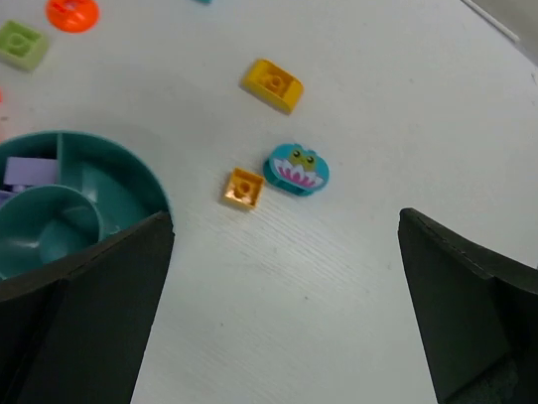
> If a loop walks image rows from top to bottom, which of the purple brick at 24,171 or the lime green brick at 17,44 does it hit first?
the lime green brick
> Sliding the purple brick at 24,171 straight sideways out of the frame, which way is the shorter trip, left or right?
left
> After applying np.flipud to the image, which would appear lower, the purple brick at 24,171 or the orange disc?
the orange disc
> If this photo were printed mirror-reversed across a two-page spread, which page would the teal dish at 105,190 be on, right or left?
right
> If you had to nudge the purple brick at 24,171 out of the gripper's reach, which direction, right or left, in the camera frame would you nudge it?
left
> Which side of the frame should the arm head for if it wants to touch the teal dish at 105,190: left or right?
left
